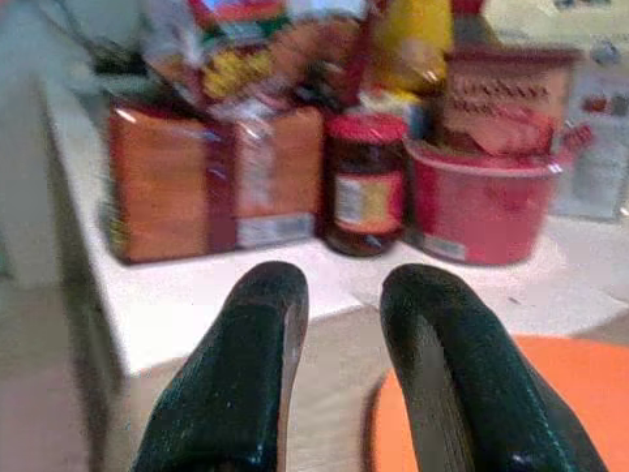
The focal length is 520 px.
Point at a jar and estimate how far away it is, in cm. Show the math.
Pixel: (366, 141)
Edge pixels: (364, 256), (367, 115)
Size in pixels = sqrt((367 - 364)**2 + (256 - 115)**2) = 141 px
Actual size ~ 11.5 cm
Distance = focal length * actual size / size in pixels = 520 * 11.5 / 141 = 42.4 cm
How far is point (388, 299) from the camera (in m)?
0.099
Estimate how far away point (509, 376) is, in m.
0.064
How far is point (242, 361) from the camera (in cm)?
6.6
